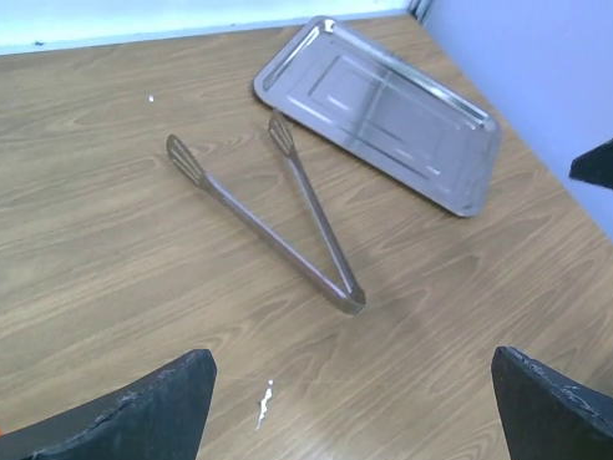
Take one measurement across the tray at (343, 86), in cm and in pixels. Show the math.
True size ≈ 34.8 cm
Edge pixels: (281, 50), (490, 172)
Size in pixels = √((490 - 281)² + (172 - 50)²) = 242 px
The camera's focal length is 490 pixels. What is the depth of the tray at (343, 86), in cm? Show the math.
Depth = focal length × true size / size in pixels = 490 × 34.8 / 242 = 70.5 cm
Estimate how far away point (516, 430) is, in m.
0.129
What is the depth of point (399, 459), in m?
0.468
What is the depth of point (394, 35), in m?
0.835
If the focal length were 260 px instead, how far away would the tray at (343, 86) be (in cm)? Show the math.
Depth = focal length × true size / size in pixels = 260 × 34.8 / 242 = 37.4 cm
